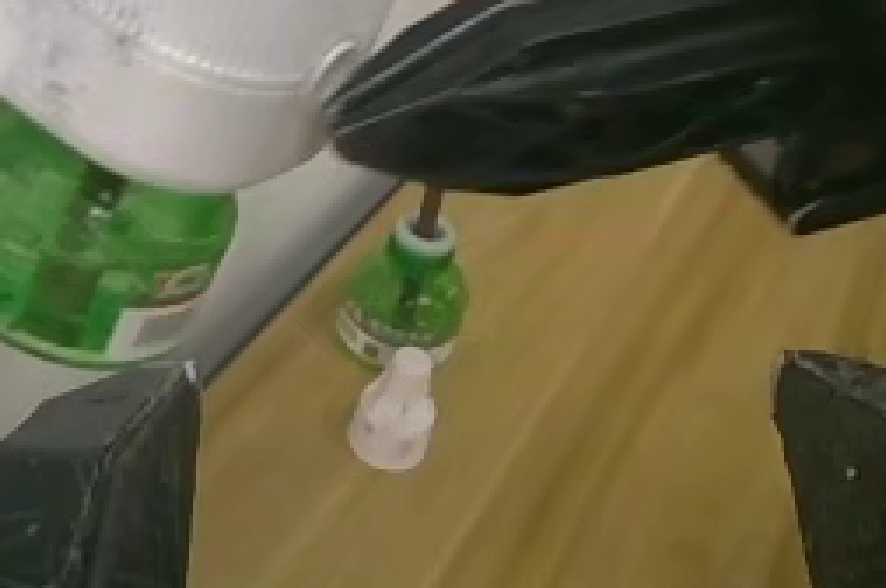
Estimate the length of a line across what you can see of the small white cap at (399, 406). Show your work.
Physical size ≈ 4.2 cm
Edge pixels: (375, 468), (422, 351)
Size in the image = √((422 - 375)² + (468 - 351)²) = 126 px
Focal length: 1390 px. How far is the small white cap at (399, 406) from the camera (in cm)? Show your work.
Distance from the camera = focal length · physical size / size in the image = 1390 · 4.2 / 126 = 46.3 cm
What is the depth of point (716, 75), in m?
0.198
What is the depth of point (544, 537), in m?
0.440
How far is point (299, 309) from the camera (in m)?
0.492
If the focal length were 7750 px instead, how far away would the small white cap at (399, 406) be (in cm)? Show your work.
Distance from the camera = focal length · physical size / size in the image = 7750 · 4.2 / 126 = 258.3 cm
